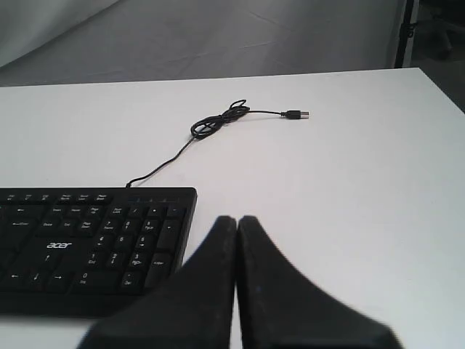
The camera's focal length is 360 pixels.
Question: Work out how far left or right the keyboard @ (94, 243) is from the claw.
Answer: From here, 119mm to the left.

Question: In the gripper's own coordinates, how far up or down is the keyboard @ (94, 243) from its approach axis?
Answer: The gripper should go 104mm down.

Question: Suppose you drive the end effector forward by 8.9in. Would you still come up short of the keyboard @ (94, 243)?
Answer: Nope

